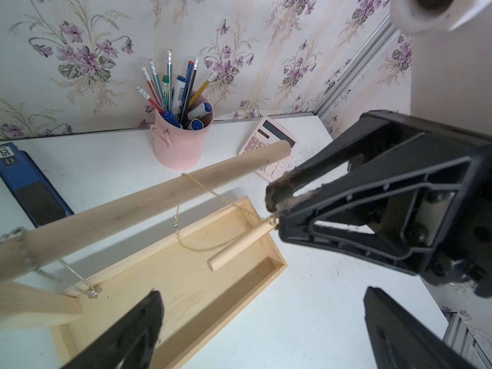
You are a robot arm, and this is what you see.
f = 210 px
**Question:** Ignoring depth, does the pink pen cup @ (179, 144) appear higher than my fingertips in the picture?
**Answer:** yes

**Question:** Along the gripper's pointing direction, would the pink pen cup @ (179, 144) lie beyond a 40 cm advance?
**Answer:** no

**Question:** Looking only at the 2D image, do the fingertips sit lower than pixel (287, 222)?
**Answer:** yes

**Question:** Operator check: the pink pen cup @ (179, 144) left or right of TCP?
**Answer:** left

